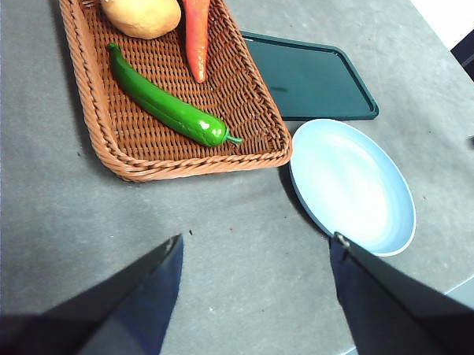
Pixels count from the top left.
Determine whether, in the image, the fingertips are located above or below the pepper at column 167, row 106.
The fingertips appear below the pepper at column 167, row 106 in the image.

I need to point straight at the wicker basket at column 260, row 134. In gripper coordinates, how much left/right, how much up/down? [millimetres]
Go 3 millimetres right and 25 millimetres down.

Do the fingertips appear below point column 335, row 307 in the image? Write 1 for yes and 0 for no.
0.

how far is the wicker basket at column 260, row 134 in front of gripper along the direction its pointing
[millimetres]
Around 265 millimetres forward.

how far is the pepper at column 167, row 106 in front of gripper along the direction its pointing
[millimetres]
Around 235 millimetres forward.

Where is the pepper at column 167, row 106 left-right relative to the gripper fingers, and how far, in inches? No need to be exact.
Around 3 inches left.

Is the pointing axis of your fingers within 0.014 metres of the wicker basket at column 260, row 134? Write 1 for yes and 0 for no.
0

